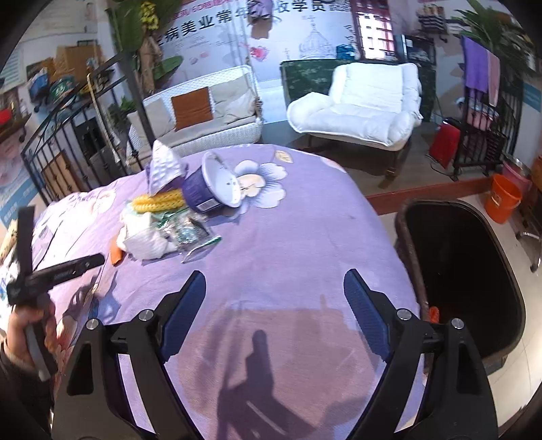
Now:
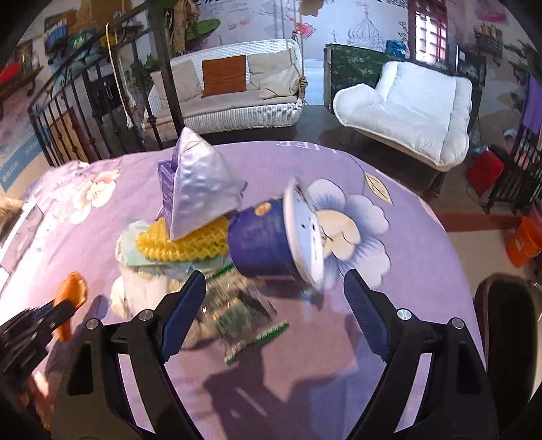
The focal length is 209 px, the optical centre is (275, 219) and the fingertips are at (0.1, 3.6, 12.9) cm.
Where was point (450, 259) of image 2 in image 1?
[342, 187]
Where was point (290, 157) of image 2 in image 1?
[228, 153]
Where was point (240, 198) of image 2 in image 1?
[185, 171]
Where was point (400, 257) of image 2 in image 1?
[294, 189]
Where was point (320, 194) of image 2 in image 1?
[242, 167]
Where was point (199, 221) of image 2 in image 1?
[163, 183]
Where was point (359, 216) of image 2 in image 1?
[265, 173]
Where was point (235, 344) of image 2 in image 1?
[189, 250]
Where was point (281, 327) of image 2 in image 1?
[217, 239]
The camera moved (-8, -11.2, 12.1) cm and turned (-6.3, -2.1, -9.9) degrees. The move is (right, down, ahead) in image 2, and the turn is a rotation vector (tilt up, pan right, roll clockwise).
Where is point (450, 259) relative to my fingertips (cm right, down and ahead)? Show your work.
Match in image 1: (342, 187)
Lens distortion: too large to triangulate
Estimated depth: about 17.4 cm
Right of the camera: about 20.2 cm
Down from the camera: about 4.6 cm
Offset = (right, down, depth) - fingertips = (20.2, 4.6, 17.4) - (0.1, 3.6, 12.9) = (20.1, 1.0, 4.5) cm
Is that point where the fingertips would close? no
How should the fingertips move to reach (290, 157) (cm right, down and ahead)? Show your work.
Match in image 1: (228, 153)
Lens distortion: too large to triangulate
Estimated depth: about 29.4 cm
Right of the camera: about 2.3 cm
Down from the camera: about -8.9 cm
Offset = (right, down, depth) - fingertips = (2.3, -8.9, 29.4) - (0.1, 3.6, 12.9) = (2.2, -12.5, 16.5) cm
Is that point where the fingertips would close? no
